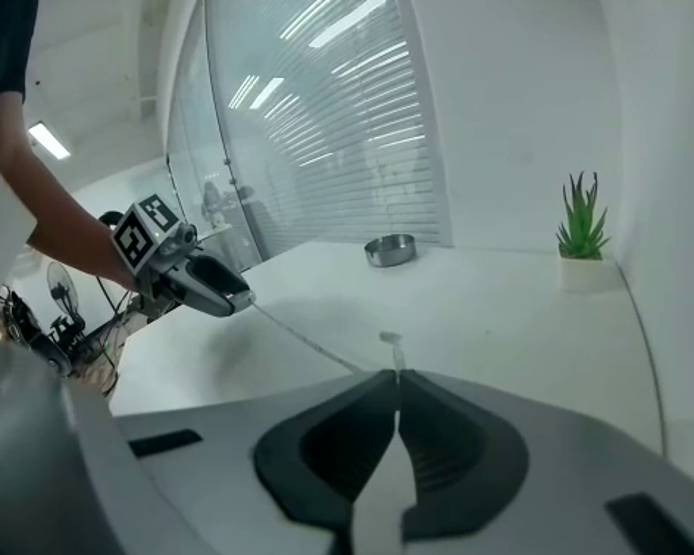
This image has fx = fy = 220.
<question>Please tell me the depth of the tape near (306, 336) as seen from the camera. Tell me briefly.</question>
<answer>From where the picture was taken, the tape near (306, 336) is about 30 cm away.</answer>
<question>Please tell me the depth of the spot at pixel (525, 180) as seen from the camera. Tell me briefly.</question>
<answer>From where the picture was taken, the spot at pixel (525, 180) is about 25 cm away.</answer>
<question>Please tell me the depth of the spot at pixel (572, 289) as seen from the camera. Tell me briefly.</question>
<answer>From where the picture was taken, the spot at pixel (572, 289) is about 18 cm away.</answer>
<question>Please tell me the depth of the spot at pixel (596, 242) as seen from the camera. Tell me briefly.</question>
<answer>From where the picture was taken, the spot at pixel (596, 242) is about 15 cm away.</answer>
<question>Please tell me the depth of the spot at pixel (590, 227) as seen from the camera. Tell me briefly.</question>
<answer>From where the picture was taken, the spot at pixel (590, 227) is about 15 cm away.</answer>
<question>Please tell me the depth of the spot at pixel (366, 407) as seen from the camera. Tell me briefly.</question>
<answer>From where the picture was taken, the spot at pixel (366, 407) is about 9 cm away.</answer>
